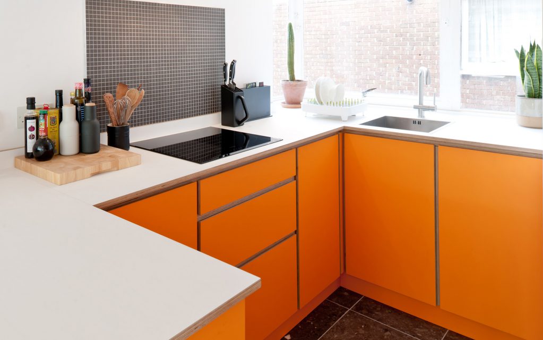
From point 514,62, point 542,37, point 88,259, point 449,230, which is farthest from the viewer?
point 514,62

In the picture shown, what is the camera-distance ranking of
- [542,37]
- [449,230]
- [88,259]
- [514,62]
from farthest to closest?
[514,62] → [449,230] → [542,37] → [88,259]

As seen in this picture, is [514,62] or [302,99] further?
[302,99]

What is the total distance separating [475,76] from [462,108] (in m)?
0.21

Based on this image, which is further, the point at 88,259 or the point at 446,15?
the point at 446,15

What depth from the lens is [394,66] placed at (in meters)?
3.15

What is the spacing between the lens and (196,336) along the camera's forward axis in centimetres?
87

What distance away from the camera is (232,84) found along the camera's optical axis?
2.60 meters

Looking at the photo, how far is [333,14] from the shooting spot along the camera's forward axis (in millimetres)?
3401

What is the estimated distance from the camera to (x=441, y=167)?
7.29ft

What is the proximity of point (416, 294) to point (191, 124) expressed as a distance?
60.6 inches

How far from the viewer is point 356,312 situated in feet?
8.41

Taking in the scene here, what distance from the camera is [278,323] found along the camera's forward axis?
2225mm

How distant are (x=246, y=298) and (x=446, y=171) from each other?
1.13 meters

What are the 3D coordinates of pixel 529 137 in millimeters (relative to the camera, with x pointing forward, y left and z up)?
(2175, -1240, 157)

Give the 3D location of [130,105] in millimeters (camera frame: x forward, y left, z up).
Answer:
(2020, 626, 287)

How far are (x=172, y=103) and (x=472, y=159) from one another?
1.53m

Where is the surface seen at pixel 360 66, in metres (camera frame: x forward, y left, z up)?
(3.31, -0.65, 0.76)

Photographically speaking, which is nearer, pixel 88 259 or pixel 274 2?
pixel 88 259

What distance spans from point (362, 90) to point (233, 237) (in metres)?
1.85

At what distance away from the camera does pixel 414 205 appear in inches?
92.6

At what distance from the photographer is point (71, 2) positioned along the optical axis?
6.30ft

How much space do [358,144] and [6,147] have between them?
1694 mm
